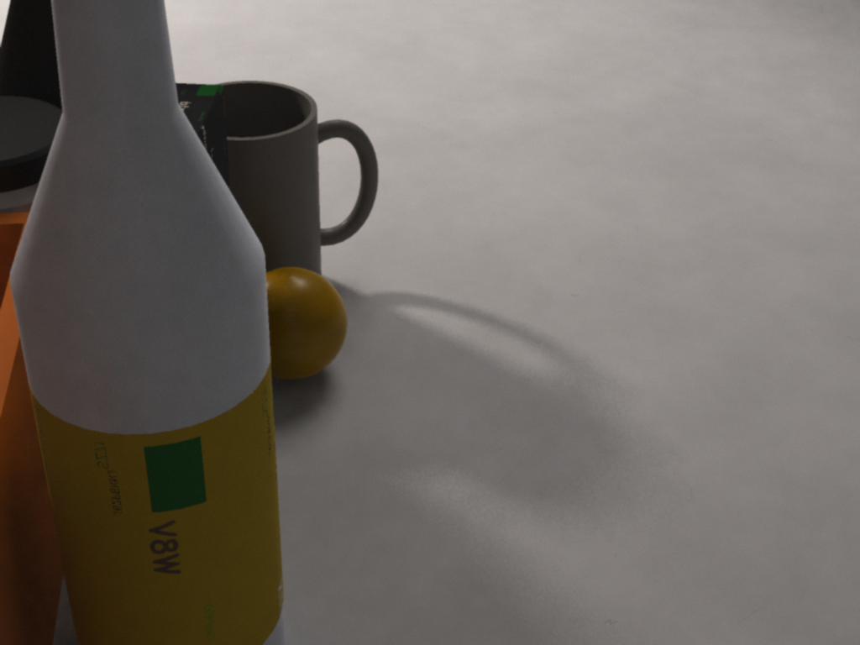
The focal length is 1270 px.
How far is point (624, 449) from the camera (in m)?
0.61
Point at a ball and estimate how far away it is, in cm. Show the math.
Pixel: (303, 322)
Opposite edges: (304, 268), (310, 376)
Size in pixels = √((310 - 304)² + (376 - 268)²) = 108 px
True size ≈ 5.3 cm
Depth = focal length · true size / size in pixels = 1270 · 5.3 / 108 = 62.3 cm
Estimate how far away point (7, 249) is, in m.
0.54
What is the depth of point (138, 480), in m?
0.39
